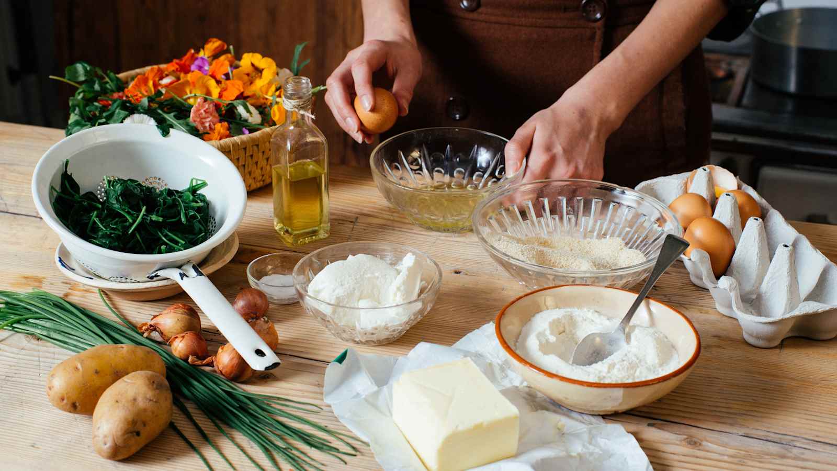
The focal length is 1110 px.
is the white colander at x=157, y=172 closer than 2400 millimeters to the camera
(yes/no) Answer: Yes
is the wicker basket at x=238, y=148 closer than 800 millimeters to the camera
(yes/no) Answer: No
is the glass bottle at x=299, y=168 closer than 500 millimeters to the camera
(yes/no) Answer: No
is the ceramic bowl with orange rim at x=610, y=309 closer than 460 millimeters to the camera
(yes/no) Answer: No
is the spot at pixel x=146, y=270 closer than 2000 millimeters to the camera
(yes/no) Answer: Yes
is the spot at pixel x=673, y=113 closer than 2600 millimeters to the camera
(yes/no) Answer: Yes
